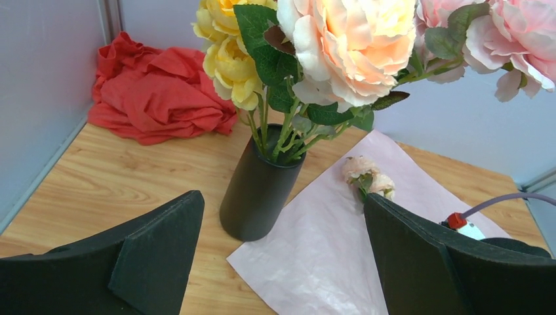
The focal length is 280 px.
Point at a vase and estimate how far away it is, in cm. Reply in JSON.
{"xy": [263, 178], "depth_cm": 34.9}
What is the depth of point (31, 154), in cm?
42.6
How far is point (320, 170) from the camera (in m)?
0.630
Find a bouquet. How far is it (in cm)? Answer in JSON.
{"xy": [313, 59], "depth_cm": 12.9}
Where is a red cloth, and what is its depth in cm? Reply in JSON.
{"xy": [158, 103], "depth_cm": 49.9}
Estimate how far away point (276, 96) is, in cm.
25.3
